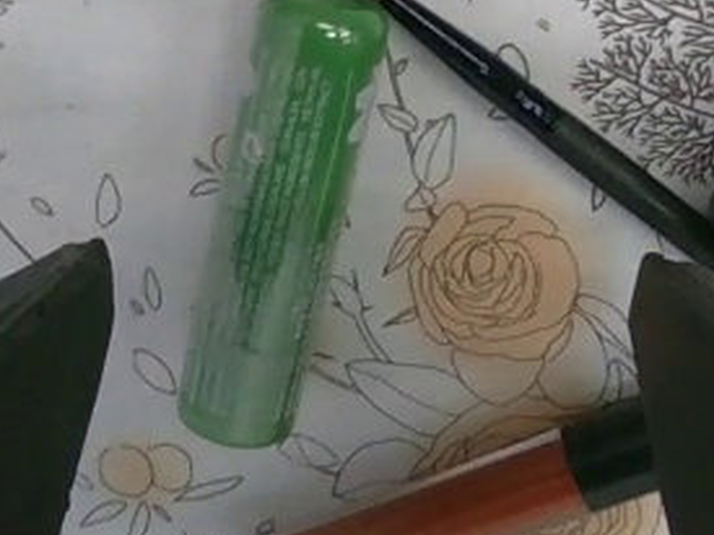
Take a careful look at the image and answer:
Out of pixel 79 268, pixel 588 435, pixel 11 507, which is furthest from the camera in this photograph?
pixel 588 435

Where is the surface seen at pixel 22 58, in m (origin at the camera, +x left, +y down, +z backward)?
(0.051, -0.032, -0.170)

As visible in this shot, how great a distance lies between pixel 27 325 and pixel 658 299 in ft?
0.258

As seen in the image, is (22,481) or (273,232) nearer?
(22,481)

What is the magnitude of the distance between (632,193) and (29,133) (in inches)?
3.66

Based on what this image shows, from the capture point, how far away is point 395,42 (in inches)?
6.28

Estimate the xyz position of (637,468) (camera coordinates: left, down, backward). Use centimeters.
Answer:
(-4.2, 3.0, -16.9)

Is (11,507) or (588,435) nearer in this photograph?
(11,507)

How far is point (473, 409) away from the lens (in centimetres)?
18.3

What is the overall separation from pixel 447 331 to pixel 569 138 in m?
0.038

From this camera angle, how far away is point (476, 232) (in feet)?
0.558

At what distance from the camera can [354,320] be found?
0.180m

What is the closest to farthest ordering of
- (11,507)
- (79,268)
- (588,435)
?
(11,507)
(79,268)
(588,435)

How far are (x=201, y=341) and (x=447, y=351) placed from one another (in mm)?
40

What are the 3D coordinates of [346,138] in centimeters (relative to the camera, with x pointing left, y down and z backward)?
(0.1, -1.8, -15.1)

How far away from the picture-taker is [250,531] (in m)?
0.201

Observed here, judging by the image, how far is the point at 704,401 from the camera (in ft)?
0.409

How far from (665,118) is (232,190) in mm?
63

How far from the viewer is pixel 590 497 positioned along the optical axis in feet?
0.566

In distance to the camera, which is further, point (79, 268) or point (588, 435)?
point (588, 435)

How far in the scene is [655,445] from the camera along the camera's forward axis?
0.489ft

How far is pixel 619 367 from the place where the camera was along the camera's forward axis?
0.577ft
